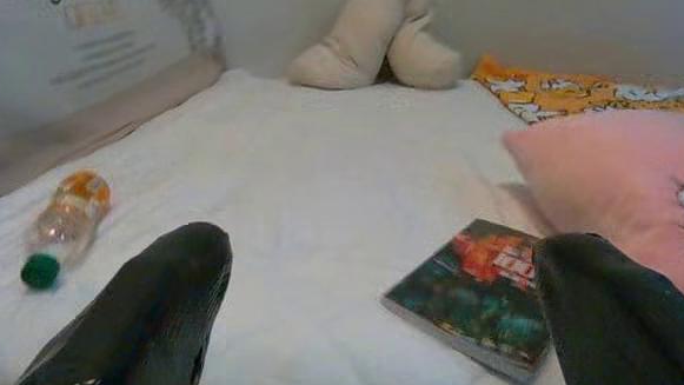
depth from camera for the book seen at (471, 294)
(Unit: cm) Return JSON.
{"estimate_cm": 44.4}
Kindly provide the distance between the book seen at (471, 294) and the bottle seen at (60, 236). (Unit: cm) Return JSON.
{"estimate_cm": 41.0}
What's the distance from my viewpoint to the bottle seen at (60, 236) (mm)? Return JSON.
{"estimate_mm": 482}
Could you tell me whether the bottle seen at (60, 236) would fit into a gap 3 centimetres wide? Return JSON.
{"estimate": false}
